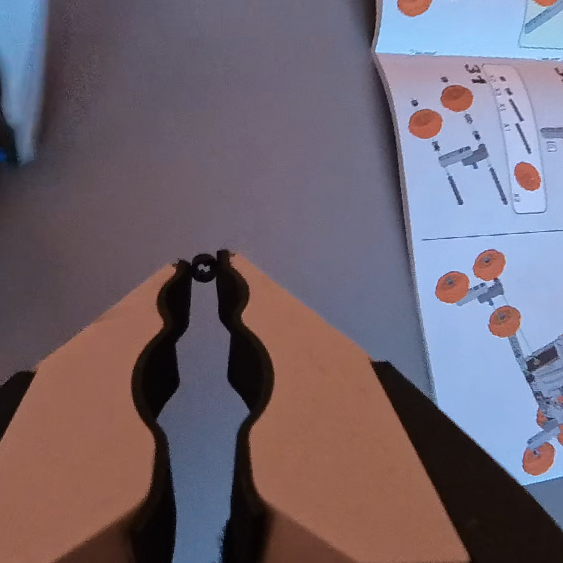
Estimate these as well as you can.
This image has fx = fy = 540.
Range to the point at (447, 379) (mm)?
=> 222 millimeters
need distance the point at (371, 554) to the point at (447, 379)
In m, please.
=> 0.165 meters
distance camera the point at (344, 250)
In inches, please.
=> 8.6 inches
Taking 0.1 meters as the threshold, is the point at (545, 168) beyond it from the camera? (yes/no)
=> yes
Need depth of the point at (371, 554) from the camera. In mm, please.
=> 66 millimeters
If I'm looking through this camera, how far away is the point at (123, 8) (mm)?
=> 205 millimeters
